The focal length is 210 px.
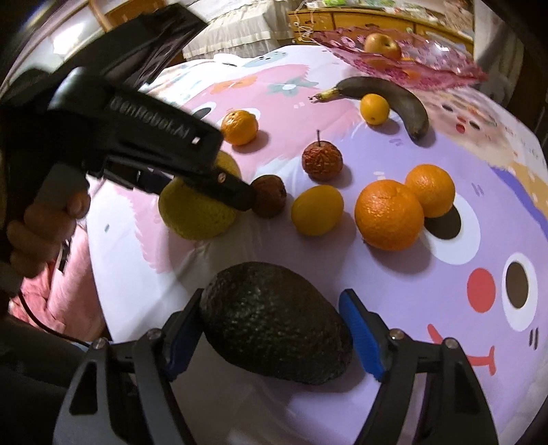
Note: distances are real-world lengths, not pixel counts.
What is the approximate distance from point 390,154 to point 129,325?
11.50 inches

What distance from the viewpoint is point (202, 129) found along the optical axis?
72mm

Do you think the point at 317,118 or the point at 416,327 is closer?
the point at 416,327

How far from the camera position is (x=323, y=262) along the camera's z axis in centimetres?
13.5

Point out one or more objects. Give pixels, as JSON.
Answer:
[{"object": "apple", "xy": [382, 46]}]

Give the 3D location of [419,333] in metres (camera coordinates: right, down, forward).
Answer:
(0.089, 0.060, 0.097)

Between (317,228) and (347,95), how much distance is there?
200 millimetres

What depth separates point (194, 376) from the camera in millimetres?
121

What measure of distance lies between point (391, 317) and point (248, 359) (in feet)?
0.288

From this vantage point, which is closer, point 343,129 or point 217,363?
point 217,363

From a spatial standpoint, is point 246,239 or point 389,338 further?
point 246,239

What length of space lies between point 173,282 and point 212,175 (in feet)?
0.349

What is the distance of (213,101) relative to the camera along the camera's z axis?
0.303 meters

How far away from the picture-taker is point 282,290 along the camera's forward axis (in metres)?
0.085

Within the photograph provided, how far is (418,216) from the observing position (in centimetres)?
9.6

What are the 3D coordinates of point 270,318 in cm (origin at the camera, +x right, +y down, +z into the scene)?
(-0.2, 3.2, 7.7)

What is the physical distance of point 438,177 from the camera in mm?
101

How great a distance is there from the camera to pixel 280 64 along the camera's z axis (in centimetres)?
31.9
